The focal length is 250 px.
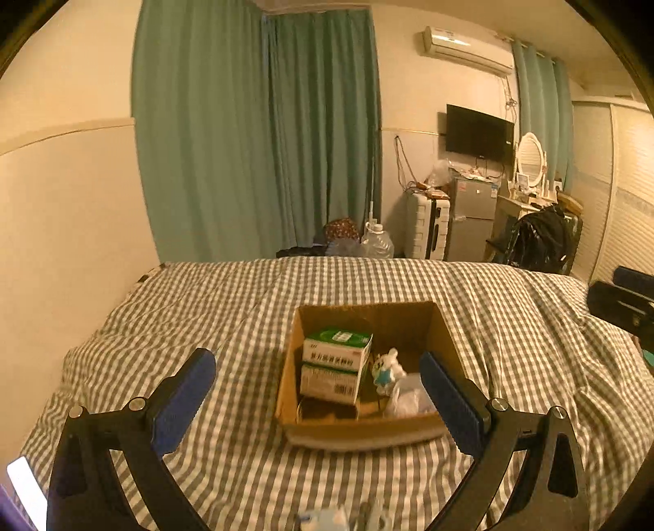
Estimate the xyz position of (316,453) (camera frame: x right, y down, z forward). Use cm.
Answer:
(-0.2, 23.1, 27.8)

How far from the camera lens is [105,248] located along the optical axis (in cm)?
46.3

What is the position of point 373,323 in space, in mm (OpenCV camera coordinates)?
(87, 68, 381)

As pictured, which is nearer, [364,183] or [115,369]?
[115,369]

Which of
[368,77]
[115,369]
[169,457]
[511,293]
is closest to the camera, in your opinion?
[169,457]

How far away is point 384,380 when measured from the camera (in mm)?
330

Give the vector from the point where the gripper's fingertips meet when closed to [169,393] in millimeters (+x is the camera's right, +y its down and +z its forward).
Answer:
(-51, 5, -61)

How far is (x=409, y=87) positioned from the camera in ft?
5.139

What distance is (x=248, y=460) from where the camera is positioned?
25.6 cm

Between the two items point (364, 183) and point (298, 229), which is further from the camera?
point (298, 229)

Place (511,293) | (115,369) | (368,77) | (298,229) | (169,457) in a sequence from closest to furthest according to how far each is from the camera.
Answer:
(169,457), (115,369), (511,293), (368,77), (298,229)

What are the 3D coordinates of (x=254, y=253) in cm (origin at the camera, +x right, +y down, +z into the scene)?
(-42.4, -17.9, 165.9)

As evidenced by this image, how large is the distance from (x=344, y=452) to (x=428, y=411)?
0.122 metres

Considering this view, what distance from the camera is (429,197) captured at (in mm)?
1629

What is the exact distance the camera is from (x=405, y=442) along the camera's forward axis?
25.7 cm

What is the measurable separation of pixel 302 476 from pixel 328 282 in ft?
1.355

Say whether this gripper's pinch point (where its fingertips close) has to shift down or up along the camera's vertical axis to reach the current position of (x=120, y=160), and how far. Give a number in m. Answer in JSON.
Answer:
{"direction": "up", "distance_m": 0.363}

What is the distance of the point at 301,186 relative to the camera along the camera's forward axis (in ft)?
7.108

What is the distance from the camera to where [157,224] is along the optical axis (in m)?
0.720

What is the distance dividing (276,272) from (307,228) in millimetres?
1782

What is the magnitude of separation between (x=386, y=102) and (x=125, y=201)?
2.053 metres

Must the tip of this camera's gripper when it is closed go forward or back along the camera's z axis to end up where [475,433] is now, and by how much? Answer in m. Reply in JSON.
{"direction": "back", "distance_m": 0.074}

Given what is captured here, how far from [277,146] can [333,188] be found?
25.01 inches

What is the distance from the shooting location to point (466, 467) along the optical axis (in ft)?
0.725

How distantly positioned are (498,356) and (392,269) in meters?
0.326

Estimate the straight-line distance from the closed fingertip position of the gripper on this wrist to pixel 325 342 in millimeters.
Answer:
178
